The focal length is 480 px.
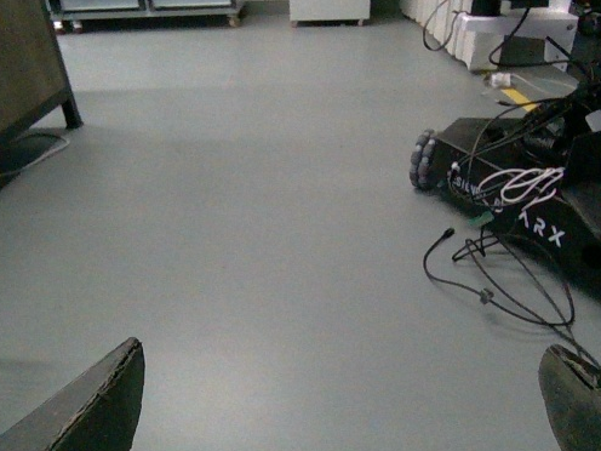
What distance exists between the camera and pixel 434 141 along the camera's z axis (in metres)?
1.119

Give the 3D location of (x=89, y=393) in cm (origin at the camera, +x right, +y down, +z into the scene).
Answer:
(-3.5, 2.8, 7.9)

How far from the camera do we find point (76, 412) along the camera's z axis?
0.243 ft

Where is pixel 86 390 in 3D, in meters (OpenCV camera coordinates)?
(-0.036, 0.028, 0.079)

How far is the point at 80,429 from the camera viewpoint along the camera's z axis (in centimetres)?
7.4

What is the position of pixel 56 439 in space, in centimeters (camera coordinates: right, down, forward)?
(-3.6, 3.1, 6.8)

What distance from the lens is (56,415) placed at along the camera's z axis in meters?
0.073

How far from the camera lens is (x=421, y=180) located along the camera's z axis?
3.907ft

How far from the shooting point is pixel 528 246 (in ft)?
3.226

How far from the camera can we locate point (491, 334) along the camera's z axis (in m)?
0.790

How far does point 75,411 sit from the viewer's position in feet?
0.243

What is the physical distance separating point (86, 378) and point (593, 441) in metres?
0.089

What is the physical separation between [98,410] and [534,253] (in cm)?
103.4

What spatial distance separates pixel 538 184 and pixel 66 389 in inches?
37.37

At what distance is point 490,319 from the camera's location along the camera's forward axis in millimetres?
820
